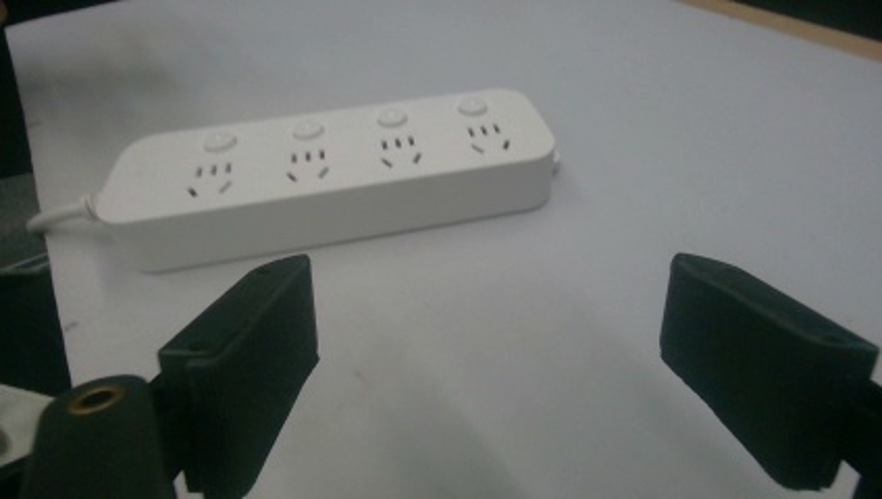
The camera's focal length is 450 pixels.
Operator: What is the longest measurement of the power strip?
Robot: 0.199 m.
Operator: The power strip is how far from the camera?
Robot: 0.193 m.
